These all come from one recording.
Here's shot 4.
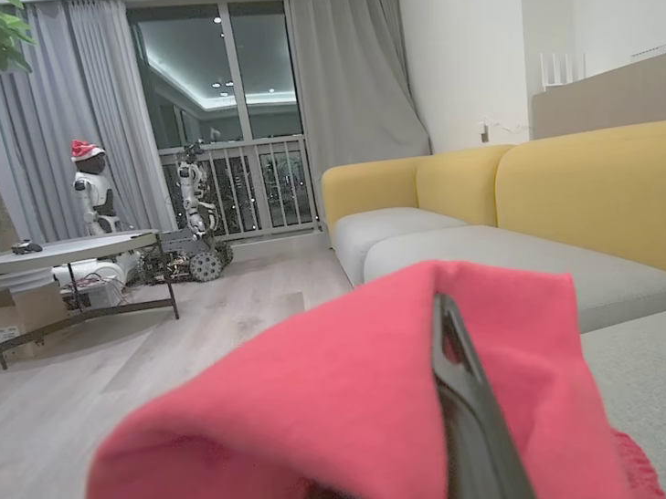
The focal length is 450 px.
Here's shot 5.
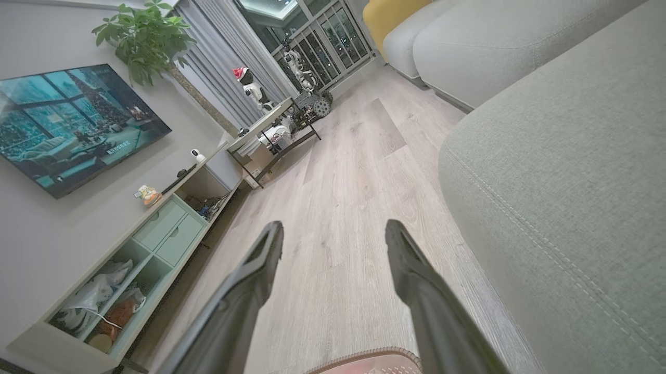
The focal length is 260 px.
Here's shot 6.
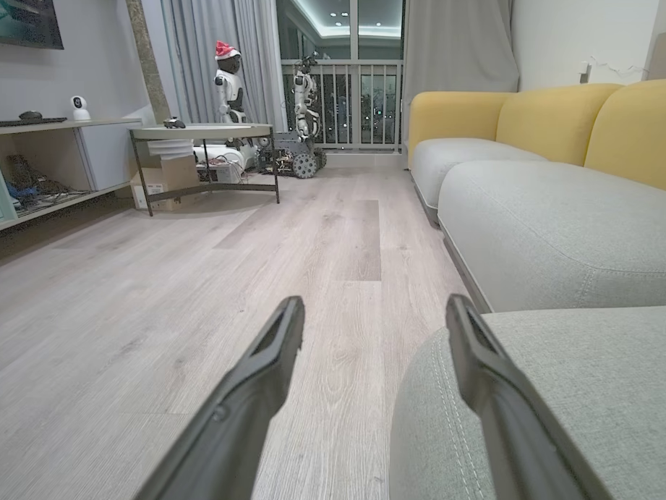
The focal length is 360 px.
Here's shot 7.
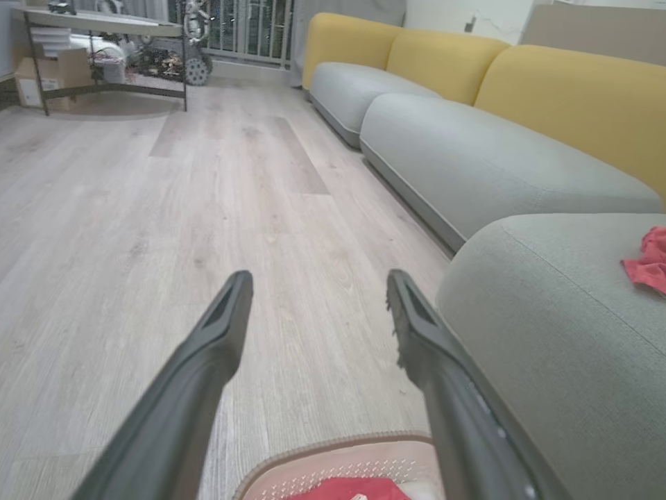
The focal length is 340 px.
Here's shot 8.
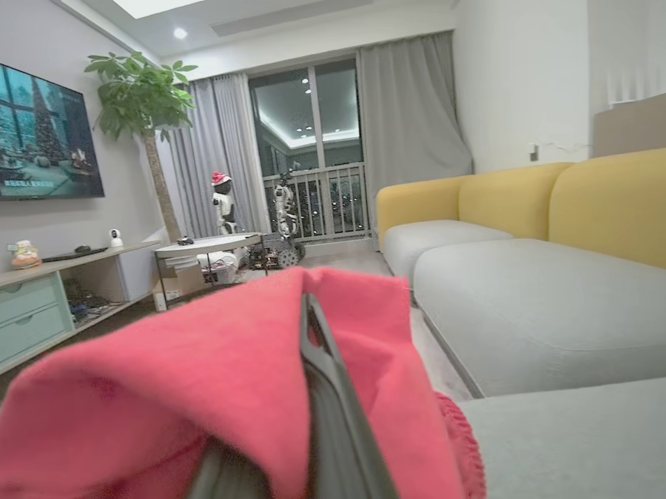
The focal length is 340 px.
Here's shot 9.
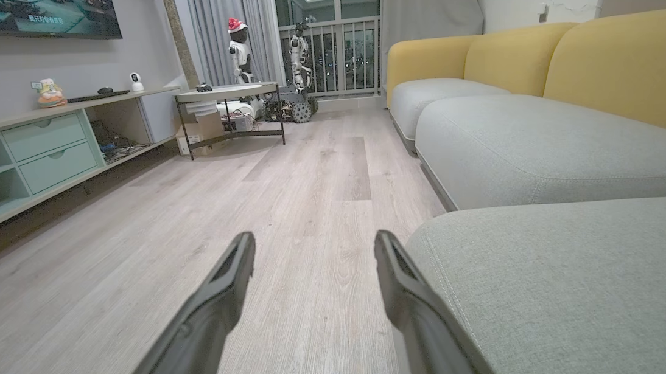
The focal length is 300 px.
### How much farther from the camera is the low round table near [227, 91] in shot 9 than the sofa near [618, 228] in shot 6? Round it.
1.5m.

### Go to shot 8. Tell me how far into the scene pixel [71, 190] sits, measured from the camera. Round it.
2.0m.

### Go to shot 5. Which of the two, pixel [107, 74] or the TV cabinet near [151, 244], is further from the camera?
Pixel [107, 74].

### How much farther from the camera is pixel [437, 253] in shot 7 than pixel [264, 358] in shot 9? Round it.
0.5m.

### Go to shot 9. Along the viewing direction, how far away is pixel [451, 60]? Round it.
2.6m.

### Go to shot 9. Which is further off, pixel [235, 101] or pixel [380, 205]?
Pixel [235, 101].

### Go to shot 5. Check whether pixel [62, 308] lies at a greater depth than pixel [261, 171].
No.

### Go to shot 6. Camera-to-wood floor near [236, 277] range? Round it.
1.3m.

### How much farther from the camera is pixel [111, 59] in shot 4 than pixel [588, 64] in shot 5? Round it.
3.3m.

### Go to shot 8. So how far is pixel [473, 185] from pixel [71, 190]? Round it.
2.7m.

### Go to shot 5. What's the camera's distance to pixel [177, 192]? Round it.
2.2m.

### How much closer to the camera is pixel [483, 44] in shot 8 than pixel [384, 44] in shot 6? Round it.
0.6m.

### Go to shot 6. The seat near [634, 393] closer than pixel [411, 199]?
Yes.

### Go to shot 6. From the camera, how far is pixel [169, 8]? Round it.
3.0m.

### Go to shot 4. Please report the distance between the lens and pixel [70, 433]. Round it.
1.5m.

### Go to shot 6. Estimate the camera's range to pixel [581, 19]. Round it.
1.9m.

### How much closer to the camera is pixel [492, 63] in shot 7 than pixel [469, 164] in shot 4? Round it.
0.4m.

